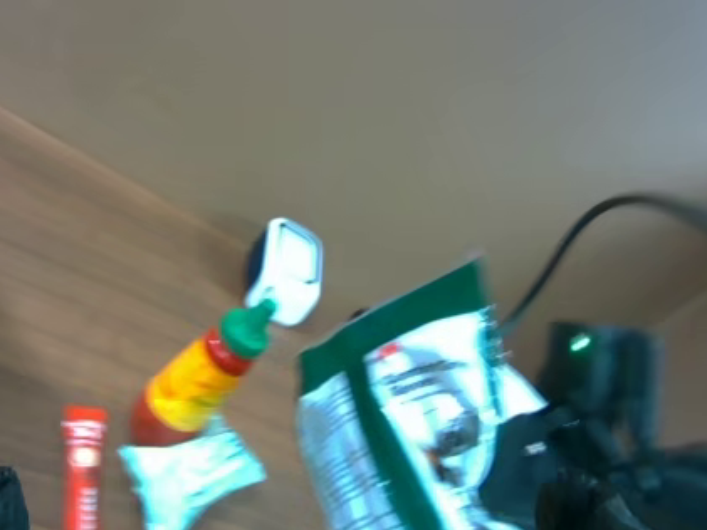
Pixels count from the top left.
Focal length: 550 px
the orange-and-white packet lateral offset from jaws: Left 167 mm.
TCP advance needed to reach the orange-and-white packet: 285 mm.
